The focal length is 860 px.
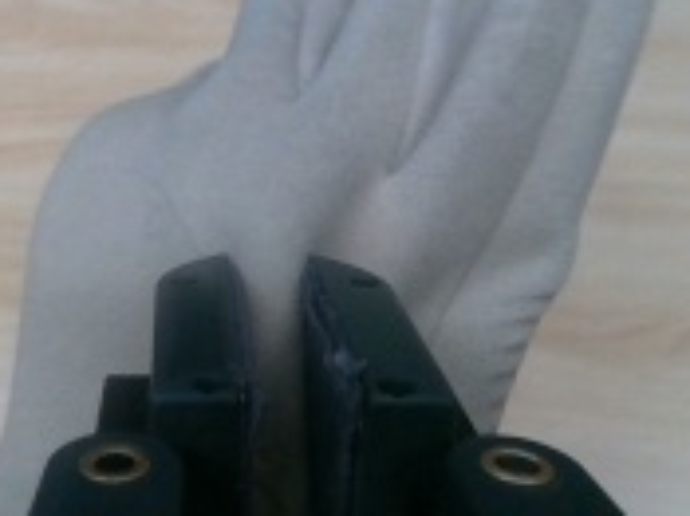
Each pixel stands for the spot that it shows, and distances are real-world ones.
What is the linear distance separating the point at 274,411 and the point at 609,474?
17.0 centimetres

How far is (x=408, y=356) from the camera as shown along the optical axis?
0.08m

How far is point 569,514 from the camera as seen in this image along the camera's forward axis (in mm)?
67

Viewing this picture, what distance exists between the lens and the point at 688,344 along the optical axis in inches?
10.70

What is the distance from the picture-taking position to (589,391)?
0.26 meters

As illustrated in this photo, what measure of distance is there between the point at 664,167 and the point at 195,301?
262 mm

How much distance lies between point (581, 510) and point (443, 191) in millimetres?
57

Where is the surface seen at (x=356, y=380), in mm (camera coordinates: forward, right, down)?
(79, 1, 11)

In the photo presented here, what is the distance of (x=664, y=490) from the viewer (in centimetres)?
24.1

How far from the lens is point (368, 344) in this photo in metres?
0.08

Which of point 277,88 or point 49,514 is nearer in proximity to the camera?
point 49,514

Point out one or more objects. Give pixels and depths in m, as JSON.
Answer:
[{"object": "beige glove", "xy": [372, 120], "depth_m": 0.119}]

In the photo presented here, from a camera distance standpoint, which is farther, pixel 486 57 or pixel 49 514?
pixel 486 57

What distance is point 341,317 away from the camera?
89mm

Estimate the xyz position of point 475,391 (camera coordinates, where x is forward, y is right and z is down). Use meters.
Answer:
(0.133, 0.019, 0.020)

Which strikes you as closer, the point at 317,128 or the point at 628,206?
the point at 317,128

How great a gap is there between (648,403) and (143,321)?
173mm

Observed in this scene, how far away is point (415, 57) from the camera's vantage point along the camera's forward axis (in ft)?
0.41
